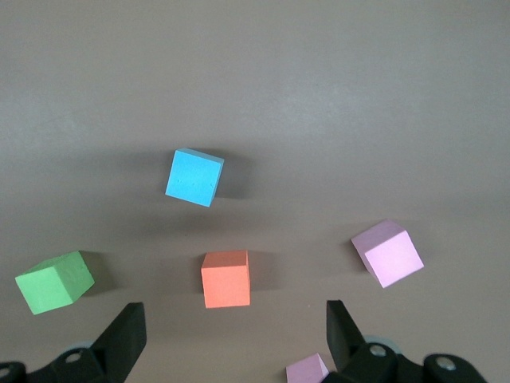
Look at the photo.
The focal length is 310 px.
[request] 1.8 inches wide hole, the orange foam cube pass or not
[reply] No
